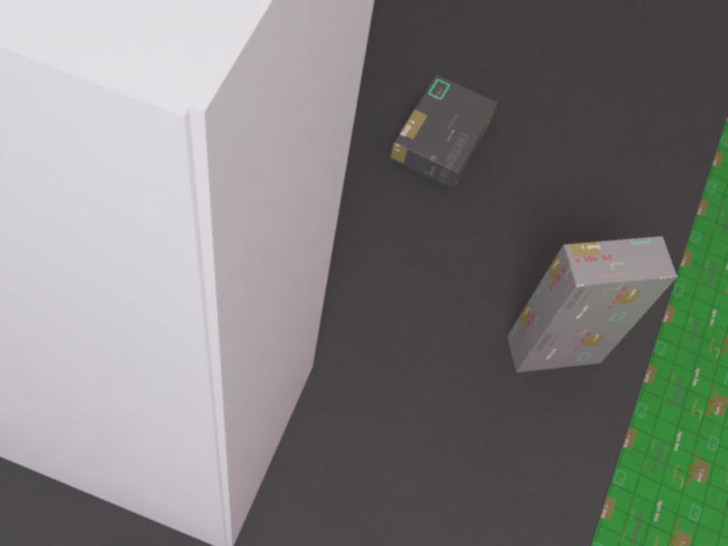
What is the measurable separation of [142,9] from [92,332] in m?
0.20

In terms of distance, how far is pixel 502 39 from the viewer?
107.1 centimetres

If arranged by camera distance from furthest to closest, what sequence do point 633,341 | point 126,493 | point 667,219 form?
point 667,219 > point 633,341 > point 126,493

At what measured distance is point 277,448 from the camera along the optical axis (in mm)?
803

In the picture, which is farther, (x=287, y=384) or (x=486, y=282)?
(x=486, y=282)

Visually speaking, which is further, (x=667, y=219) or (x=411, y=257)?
(x=667, y=219)

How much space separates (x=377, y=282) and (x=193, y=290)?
0.56 meters

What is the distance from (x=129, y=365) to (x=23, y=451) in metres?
0.33

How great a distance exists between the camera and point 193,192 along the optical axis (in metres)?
0.28

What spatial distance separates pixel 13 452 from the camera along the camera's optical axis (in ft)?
2.42

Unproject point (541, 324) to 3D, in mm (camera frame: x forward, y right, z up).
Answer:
(788, 156, -45)

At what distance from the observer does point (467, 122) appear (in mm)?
966

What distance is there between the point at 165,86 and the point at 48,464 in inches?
21.77

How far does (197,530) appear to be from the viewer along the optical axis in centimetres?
72.7

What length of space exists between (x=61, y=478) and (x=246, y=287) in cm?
44.2

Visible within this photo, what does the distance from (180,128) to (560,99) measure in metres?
0.85

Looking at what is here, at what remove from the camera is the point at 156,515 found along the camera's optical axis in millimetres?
739

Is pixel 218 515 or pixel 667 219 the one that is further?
pixel 667 219

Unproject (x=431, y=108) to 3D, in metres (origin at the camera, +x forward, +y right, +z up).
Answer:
(0.969, 0.073, 0.177)

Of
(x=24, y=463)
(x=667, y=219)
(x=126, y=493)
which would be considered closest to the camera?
(x=126, y=493)

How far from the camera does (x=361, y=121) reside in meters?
0.99

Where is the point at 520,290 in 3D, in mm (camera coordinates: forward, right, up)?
(909, 159, -18)

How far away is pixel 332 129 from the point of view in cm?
46.2
